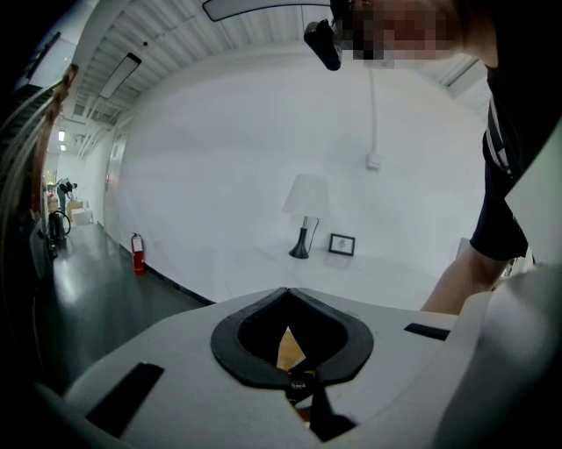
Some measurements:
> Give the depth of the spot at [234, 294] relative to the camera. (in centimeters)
29.5 cm.
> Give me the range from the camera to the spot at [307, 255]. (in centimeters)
62.1 cm.
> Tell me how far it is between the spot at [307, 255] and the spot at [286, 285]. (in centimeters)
27.1 cm.
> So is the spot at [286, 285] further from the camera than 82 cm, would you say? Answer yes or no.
No.
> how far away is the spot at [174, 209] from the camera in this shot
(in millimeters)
953 mm.
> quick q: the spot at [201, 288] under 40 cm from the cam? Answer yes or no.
No.
